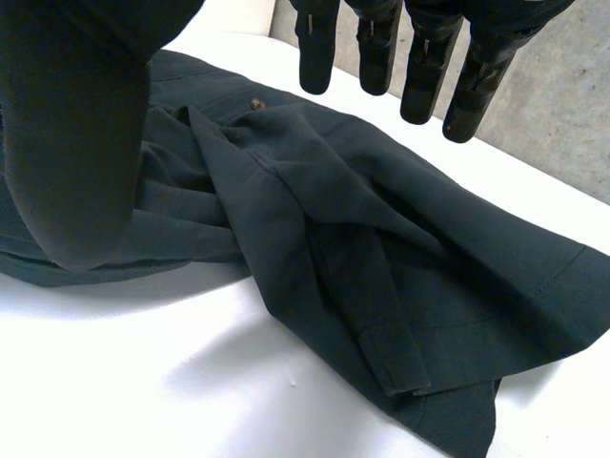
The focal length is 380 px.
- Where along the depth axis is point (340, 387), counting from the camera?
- about 19.7 centimeters
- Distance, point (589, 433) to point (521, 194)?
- about 38.5 centimeters
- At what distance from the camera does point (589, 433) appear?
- about 20.9 centimeters
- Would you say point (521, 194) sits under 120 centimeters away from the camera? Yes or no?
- yes
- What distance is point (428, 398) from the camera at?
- about 19.4 centimeters
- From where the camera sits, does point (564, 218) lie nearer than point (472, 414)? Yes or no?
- no
